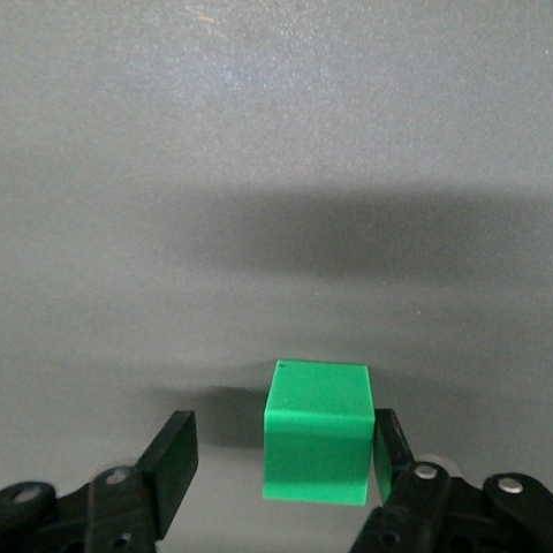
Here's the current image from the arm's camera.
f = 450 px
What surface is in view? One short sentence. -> It is a plain, smooth grey surface.
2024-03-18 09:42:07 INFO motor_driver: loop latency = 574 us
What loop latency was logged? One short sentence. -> The logged loop latency was 574 us.
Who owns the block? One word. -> Unknown
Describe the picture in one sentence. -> A green cube sits on a plain grey surface between two black gripper fingers, close to the right one.
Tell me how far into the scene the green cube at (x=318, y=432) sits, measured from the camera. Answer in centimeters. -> 13.9
